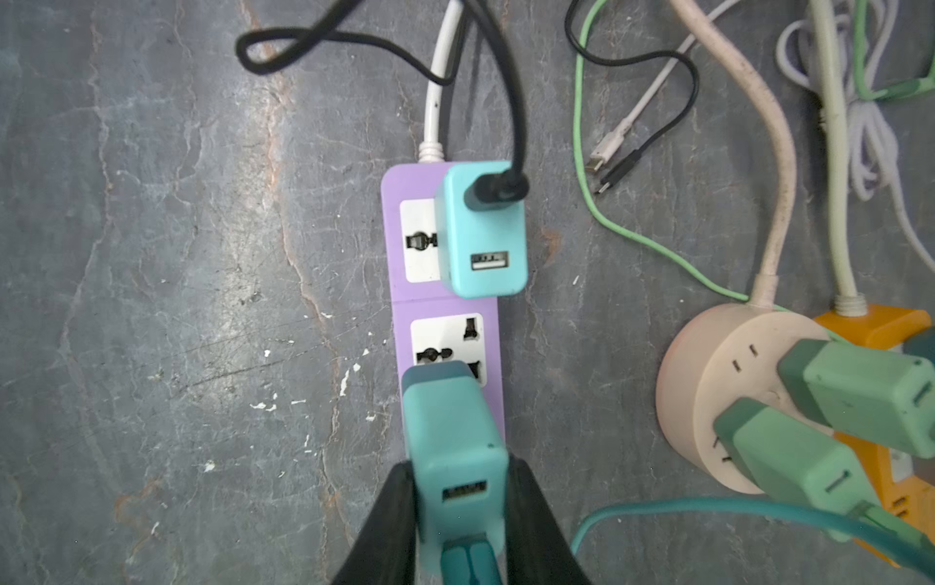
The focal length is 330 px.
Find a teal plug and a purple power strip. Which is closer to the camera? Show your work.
Teal plug: pixel (459, 456), depth ~ 7.7 cm
Purple power strip: pixel (410, 181), depth ~ 14.1 cm
Comparison: 7.7 < 14.1
Closer to the camera: teal plug
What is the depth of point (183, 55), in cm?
15.0
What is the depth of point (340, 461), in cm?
17.9
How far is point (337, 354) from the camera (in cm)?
17.3
